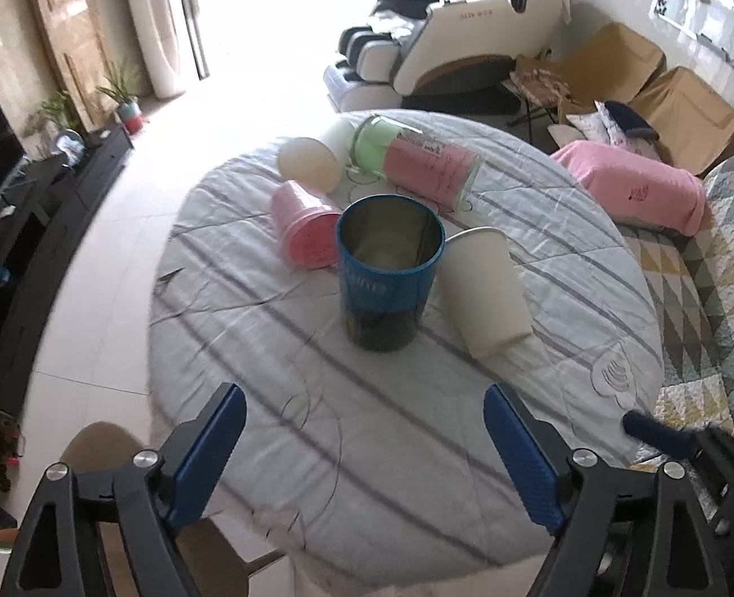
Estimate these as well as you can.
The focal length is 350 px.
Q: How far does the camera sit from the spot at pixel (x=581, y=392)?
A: About 0.257 m from the camera.
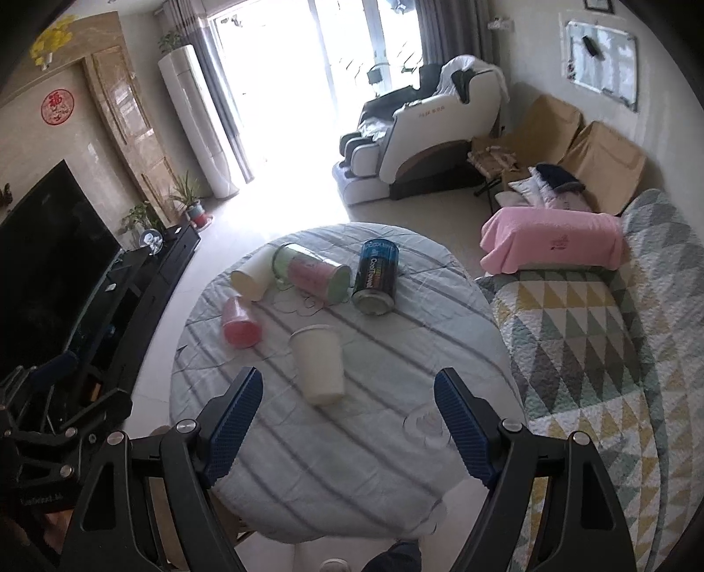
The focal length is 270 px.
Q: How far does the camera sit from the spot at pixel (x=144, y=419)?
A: About 1.087 m from the camera.
